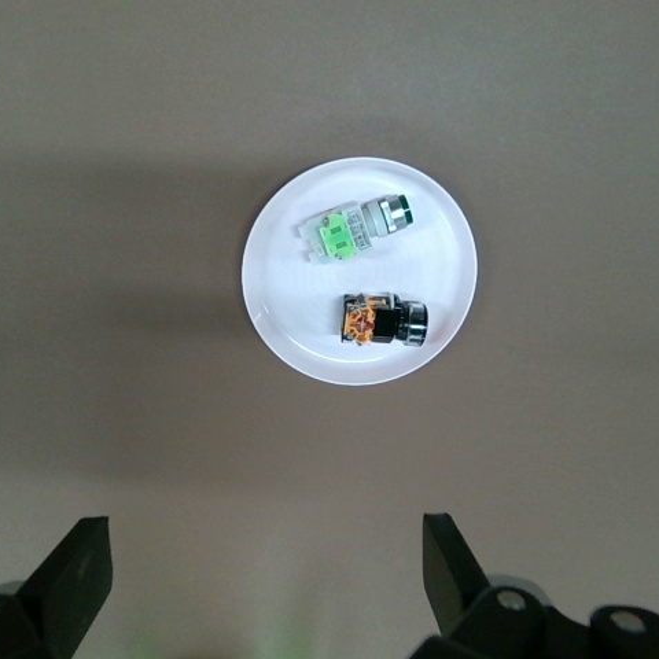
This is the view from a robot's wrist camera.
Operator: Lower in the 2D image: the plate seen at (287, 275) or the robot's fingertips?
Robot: the robot's fingertips
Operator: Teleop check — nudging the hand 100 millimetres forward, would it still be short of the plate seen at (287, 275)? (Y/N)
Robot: Y
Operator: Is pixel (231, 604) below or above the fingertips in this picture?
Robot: below
